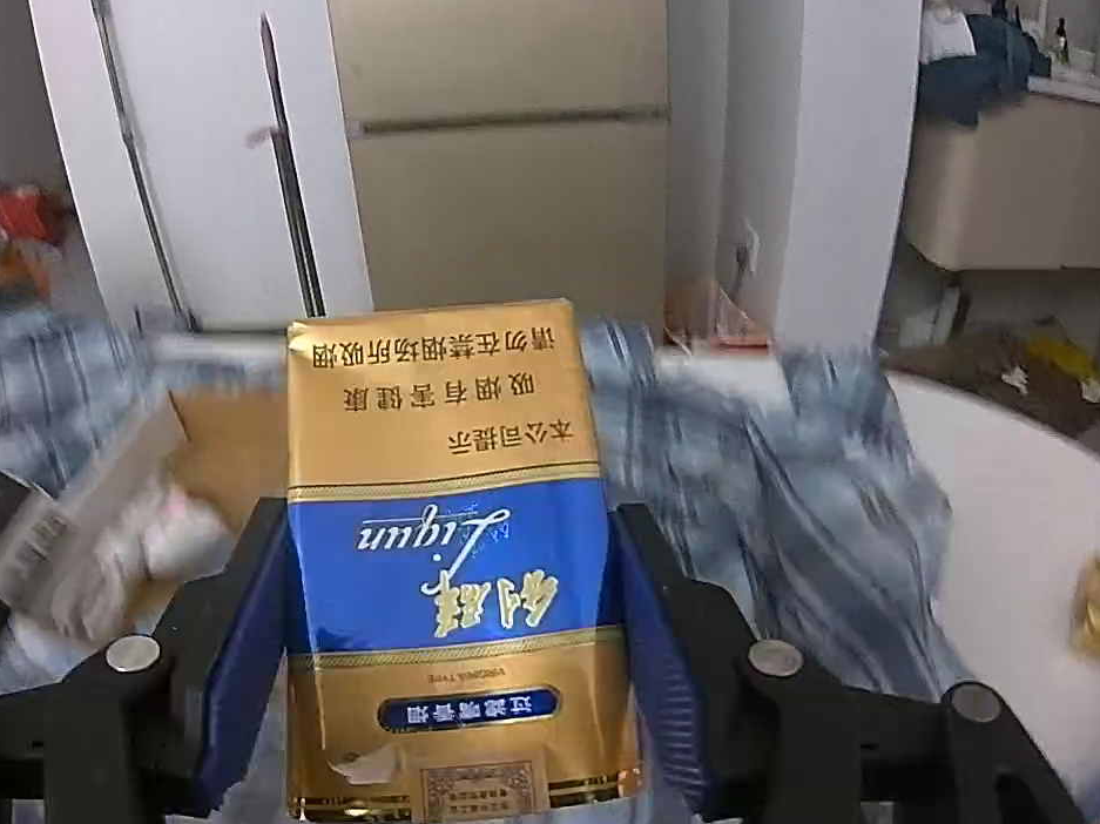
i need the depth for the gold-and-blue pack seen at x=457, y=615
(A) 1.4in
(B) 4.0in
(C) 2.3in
B
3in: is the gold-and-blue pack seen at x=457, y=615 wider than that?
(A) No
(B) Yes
A
